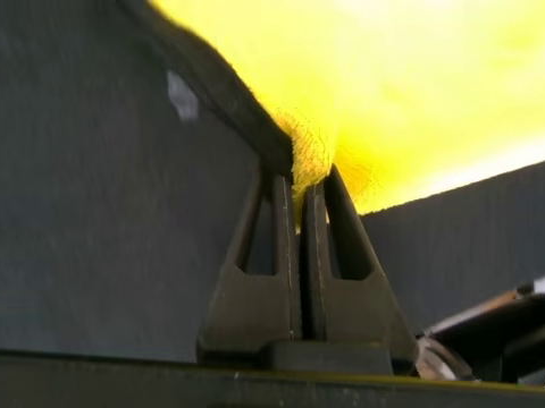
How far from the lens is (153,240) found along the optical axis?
8.66 inches

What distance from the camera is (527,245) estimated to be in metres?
0.305

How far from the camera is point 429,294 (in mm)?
289

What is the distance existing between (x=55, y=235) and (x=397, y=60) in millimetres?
210

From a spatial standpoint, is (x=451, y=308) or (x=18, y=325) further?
(x=451, y=308)

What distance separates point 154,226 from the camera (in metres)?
0.219

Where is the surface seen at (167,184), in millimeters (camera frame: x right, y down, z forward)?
(-63, -12, 216)

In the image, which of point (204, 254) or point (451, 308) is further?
point (451, 308)

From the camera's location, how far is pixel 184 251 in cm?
22.7

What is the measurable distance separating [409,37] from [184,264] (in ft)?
0.591

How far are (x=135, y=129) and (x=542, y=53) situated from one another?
0.741 feet

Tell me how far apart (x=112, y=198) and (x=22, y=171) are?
0.162 ft

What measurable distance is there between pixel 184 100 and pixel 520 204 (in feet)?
0.871

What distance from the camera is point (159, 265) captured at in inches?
8.83

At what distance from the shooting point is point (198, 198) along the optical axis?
0.223 meters

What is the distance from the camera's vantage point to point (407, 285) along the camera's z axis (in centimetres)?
28.0

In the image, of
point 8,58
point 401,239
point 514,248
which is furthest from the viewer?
point 514,248

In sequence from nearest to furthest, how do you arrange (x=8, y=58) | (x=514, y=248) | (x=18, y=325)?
(x=8, y=58) < (x=18, y=325) < (x=514, y=248)

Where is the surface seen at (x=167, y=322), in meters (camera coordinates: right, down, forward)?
(-0.068, 0.076, 0.233)

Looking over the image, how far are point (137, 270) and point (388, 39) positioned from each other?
0.191 metres

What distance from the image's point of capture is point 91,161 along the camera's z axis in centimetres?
20.2

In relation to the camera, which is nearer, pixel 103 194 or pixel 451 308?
pixel 103 194

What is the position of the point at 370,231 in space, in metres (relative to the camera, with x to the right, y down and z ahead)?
(0.069, 0.020, 0.261)
